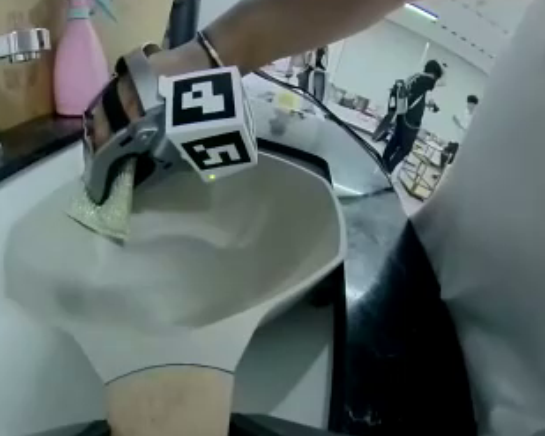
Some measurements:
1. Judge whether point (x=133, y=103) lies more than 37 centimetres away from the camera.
No.
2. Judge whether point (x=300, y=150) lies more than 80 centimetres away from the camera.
No.
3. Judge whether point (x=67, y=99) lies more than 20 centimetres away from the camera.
Yes.
